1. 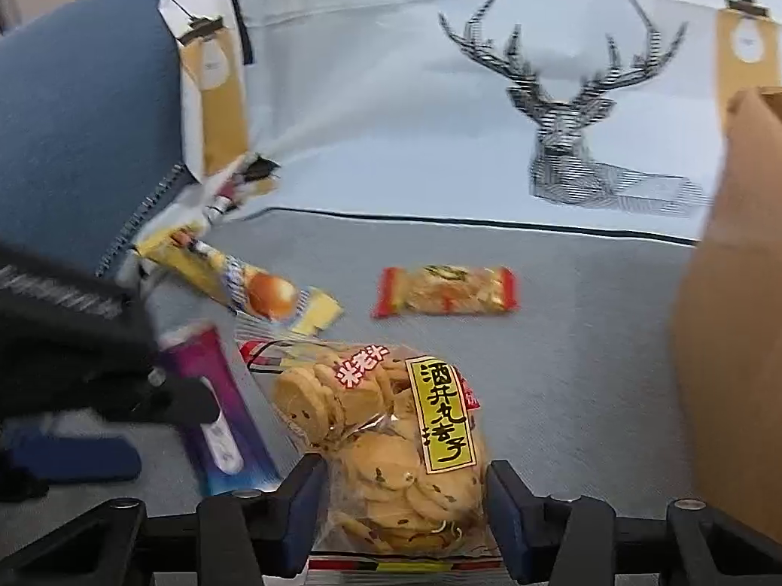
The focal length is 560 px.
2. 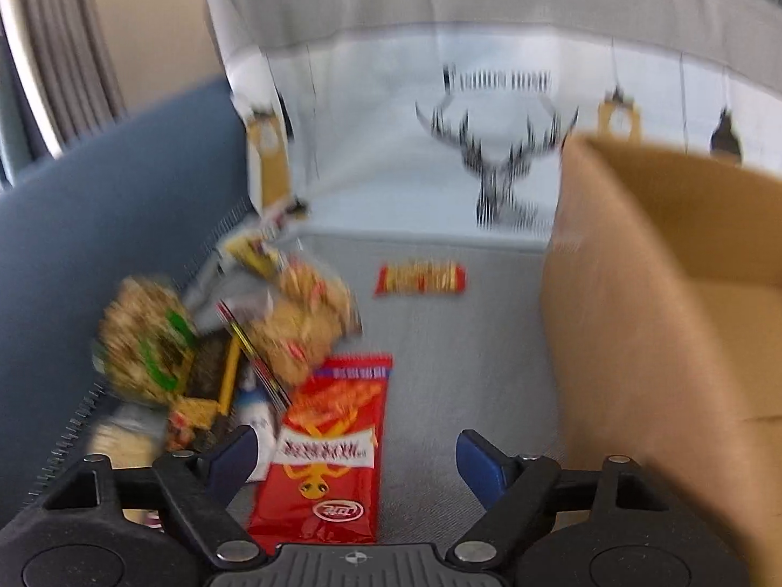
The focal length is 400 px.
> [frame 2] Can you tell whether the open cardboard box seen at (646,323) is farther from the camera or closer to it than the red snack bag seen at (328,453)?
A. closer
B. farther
A
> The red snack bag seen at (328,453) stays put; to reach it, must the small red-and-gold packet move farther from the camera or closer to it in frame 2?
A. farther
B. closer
B
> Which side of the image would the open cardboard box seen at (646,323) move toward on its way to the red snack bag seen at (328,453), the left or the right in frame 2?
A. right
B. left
B
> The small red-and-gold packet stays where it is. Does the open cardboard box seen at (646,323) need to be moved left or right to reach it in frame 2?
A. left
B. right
A
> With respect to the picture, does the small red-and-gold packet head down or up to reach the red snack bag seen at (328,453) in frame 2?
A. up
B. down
B
